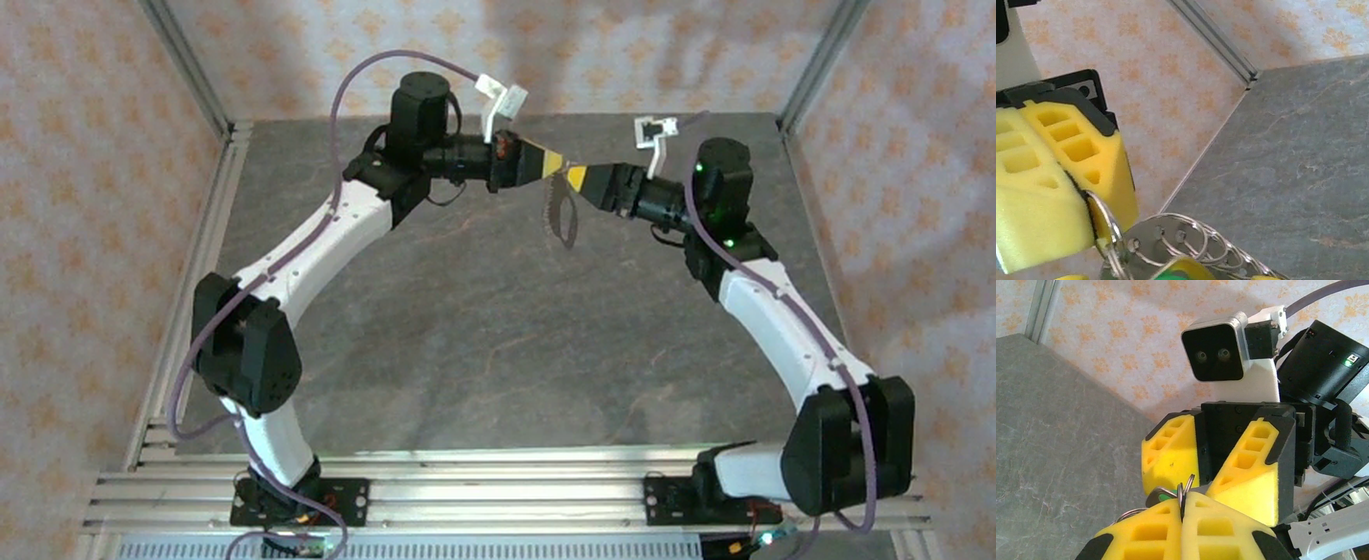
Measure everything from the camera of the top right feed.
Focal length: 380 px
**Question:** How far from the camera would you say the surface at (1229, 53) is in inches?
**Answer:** About 34.3 inches from the camera.

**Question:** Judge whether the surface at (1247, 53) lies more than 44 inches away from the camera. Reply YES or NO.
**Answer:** NO

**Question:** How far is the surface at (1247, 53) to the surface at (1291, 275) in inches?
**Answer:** About 21.5 inches.

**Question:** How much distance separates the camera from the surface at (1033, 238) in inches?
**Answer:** The depth is 4.0 inches.

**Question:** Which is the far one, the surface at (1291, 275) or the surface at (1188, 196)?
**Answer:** The more distant is the surface at (1188, 196).

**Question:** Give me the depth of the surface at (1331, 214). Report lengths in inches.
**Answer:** Estimated at 18.4 inches.

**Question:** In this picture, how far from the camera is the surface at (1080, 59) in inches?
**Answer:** I'd say 29.9 inches.

